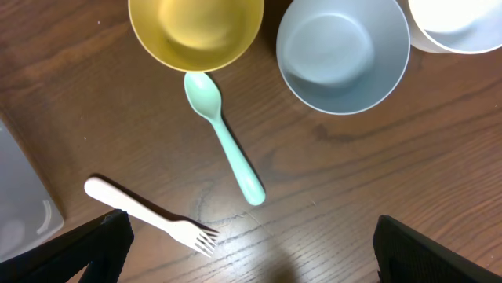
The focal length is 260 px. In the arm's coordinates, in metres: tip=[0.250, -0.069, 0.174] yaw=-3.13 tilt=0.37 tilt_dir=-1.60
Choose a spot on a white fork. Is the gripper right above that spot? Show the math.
White fork: at (183, 231)
Spot straight below the gripper: (247, 162)
Gap right in the picture ≈ -0.071 m
Gap up in the picture ≈ -0.079 m
Picture right, in the arm's axes = (cos(yaw), sin(yaw)) = (cos(-3.13), sin(-3.13)) = (-1.000, -0.012)
Picture up, in the arm's axes = (-sin(yaw), cos(yaw)) = (0.012, -1.000)
Move = gap right × picture right + gap up × picture up = -0.071 × (-1.000, -0.012) + (-0.079) × (0.012, -1.000) = (0.070, 0.080) m
New position = tip + move = (0.250, -0.069) + (0.070, 0.080) = (0.320, 0.011) m
Length of the move = √(0.070² + 0.080²) = 0.106 m
Lined up (within 0.02 m)? 0.106 ≥ 0.02, so no
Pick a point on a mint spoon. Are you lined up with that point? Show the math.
Mint spoon: at (201, 90)
Spot straight below the gripper: (247, 162)
Gap right in the picture ≈ -0.048 m
Gap up in the picture ≈ 0.077 m
Picture right, in the arm's axes = (cos(yaw), sin(yaw)) = (cos(-3.13), sin(-3.13)) = (-1.000, -0.012)
Picture up, in the arm's axes = (-sin(yaw), cos(yaw)) = (0.012, -1.000)
Move = gap right × picture right + gap up × picture up = -0.048 × (-1.000, -0.012) + 0.077 × (0.012, -1.000) = (0.049, -0.076) m
New position = tip + move = (0.250, -0.069) + (0.049, -0.076) = (0.299, -0.145) m
Length of the move = √(0.049² + (-0.076)²) = 0.090 m
Lined up (within 0.02 m)? 0.090 ≥ 0.02, so no
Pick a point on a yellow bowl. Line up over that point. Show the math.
Yellow bowl: at (196, 34)
Spot straight below the gripper: (247, 162)
Gap right in the picture ≈ -0.053 m
Gap up in the picture ≈ 0.136 m
Picture right, in the arm's axes = (cos(yaw), sin(yaw)) = (cos(-3.13), sin(-3.13)) = (-1.000, -0.012)
Picture up, in the arm's axes = (-sin(yaw), cos(yaw)) = (0.012, -1.000)
Move = gap right × picture right + gap up × picture up = -0.053 × (-1.000, -0.012) + 0.136 × (0.012, -1.000) = (0.055, -0.135) m
New position = tip + move = (0.250, -0.069) + (0.055, -0.135) = (0.305, -0.204) m
Length of the move = √(0.055² + (-0.135)²) = 0.146 m
Lined up to begin with (within 0.02 m)? 0.146 ≥ 0.02, so no
